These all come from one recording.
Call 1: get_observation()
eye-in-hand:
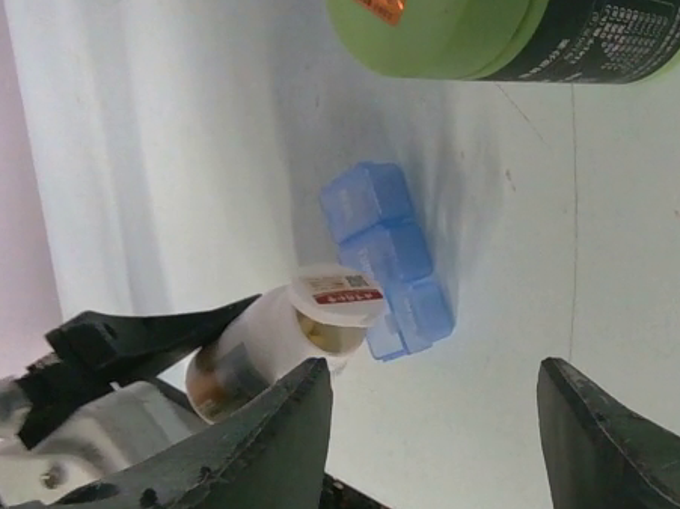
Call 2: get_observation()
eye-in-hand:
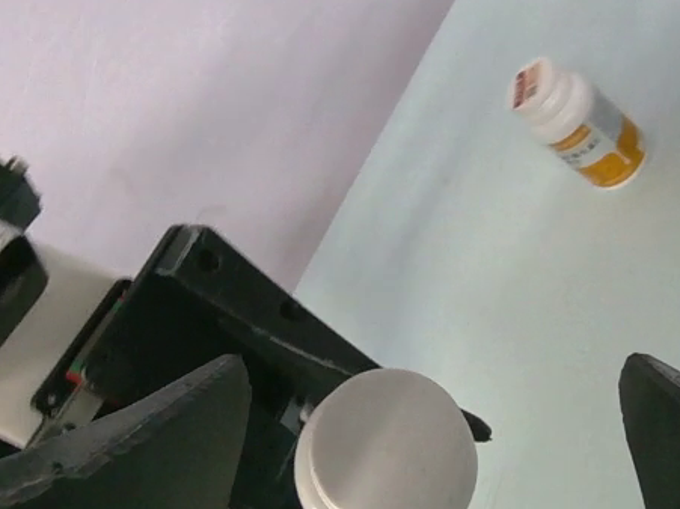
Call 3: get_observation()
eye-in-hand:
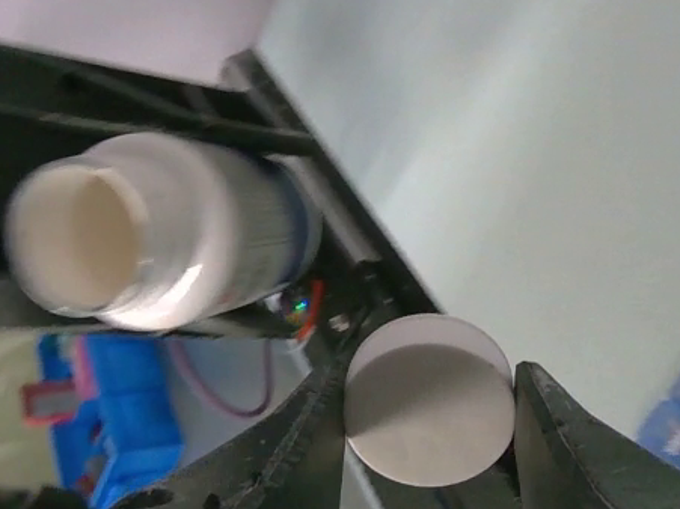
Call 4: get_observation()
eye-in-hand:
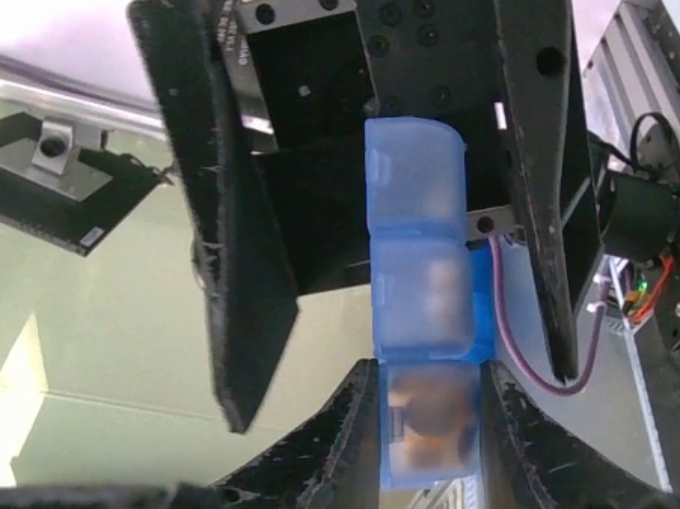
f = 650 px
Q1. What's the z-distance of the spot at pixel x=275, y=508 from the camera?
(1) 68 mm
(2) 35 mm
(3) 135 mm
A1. (1) 68 mm

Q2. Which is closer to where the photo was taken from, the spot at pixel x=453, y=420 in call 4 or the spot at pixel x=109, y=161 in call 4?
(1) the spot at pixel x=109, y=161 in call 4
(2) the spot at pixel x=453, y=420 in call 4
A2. (2) the spot at pixel x=453, y=420 in call 4

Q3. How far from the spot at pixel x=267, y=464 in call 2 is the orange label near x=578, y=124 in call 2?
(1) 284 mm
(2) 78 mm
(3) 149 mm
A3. (1) 284 mm

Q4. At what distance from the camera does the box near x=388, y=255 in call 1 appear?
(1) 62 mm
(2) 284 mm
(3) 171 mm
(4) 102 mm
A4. (2) 284 mm

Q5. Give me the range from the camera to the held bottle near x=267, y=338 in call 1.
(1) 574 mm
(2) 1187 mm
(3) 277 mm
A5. (3) 277 mm

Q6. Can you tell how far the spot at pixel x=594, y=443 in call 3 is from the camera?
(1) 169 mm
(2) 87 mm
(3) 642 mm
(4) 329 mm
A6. (2) 87 mm

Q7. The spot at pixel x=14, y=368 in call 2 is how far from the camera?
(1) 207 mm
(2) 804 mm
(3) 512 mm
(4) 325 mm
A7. (1) 207 mm

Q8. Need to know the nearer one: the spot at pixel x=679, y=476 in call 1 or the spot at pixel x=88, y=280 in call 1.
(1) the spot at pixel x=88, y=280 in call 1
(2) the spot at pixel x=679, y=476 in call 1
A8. (2) the spot at pixel x=679, y=476 in call 1

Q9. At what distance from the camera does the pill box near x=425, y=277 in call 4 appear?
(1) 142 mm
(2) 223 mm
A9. (1) 142 mm

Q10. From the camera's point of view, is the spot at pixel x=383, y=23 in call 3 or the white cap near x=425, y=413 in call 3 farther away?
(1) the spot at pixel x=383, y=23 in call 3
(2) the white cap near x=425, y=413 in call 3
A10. (1) the spot at pixel x=383, y=23 in call 3

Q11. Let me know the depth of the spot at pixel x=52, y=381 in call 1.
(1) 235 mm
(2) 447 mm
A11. (1) 235 mm

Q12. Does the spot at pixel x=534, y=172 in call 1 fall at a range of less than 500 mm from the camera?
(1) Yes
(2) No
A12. (1) Yes

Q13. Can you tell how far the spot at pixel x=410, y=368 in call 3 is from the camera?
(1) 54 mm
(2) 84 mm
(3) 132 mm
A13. (3) 132 mm

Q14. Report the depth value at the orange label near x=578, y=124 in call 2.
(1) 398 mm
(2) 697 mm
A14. (1) 398 mm

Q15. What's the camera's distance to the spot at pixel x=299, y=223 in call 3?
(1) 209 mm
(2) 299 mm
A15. (1) 209 mm

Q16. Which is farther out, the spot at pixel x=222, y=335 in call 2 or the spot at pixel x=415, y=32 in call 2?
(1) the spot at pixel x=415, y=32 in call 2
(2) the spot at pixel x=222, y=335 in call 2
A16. (1) the spot at pixel x=415, y=32 in call 2

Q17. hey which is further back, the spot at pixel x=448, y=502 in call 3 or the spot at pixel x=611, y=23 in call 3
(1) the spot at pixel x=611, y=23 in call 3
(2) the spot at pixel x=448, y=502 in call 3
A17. (2) the spot at pixel x=448, y=502 in call 3

